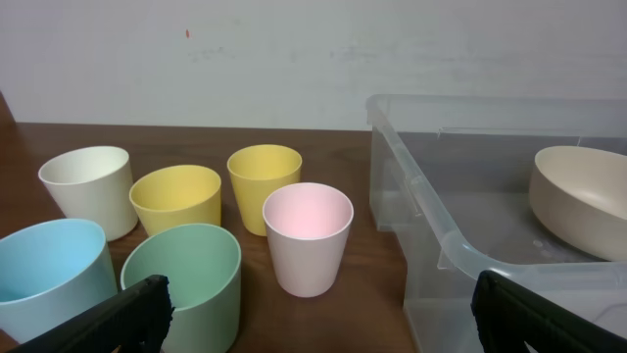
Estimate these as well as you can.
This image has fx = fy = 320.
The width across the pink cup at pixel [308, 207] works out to 6.5 cm.
